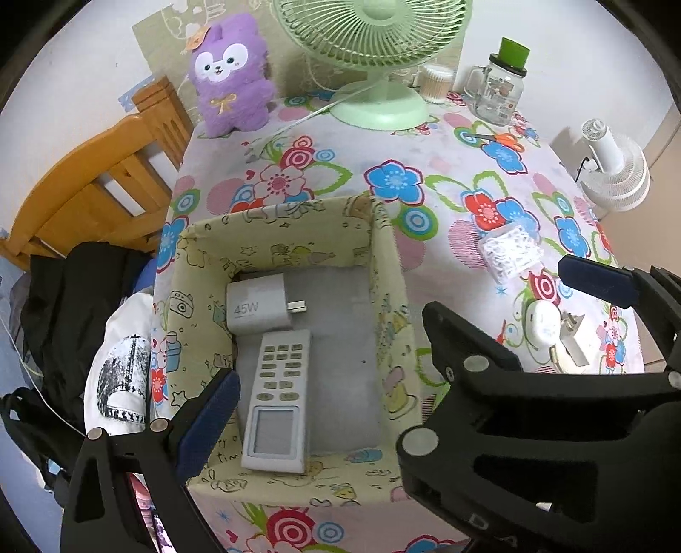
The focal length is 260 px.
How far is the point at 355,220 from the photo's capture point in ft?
0.615

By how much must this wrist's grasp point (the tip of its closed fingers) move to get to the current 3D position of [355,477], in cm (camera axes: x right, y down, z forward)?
(0.8, 8.1, 0.9)

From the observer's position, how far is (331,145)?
0.333 meters

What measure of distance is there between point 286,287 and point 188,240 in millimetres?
95

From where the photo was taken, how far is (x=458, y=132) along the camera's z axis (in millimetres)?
346

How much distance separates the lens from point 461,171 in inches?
12.27

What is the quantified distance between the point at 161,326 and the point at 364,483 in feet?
0.874

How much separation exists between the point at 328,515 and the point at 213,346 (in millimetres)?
192

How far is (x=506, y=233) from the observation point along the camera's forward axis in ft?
0.829

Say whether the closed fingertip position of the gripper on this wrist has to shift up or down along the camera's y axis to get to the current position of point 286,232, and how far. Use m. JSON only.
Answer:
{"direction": "up", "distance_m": 0.085}

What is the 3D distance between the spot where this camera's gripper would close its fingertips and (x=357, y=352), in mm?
101

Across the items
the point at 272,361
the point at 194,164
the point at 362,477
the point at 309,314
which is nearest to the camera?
the point at 362,477

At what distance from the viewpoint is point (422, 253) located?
270 millimetres

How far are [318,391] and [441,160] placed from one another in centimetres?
33.9

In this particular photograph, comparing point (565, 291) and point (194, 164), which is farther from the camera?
point (194, 164)

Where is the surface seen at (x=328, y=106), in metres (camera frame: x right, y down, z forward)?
(-0.024, -0.317, 0.351)

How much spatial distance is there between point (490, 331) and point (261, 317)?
22.5 centimetres

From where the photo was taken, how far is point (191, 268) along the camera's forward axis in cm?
17.2

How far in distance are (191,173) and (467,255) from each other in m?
0.414

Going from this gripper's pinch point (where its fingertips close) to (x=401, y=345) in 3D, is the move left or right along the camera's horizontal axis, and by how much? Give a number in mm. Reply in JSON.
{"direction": "right", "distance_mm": 33}

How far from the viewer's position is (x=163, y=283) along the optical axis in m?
0.269

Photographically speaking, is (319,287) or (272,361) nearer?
(272,361)

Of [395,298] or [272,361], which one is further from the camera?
[272,361]

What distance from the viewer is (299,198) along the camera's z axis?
0.300 m

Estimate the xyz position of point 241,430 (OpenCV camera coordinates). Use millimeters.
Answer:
(-92, 121, 201)

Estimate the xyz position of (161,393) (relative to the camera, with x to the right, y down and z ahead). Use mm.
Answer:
(-203, 108, 226)

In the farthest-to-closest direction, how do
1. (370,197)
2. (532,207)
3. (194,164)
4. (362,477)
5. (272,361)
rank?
(194,164) > (532,207) > (272,361) > (370,197) > (362,477)
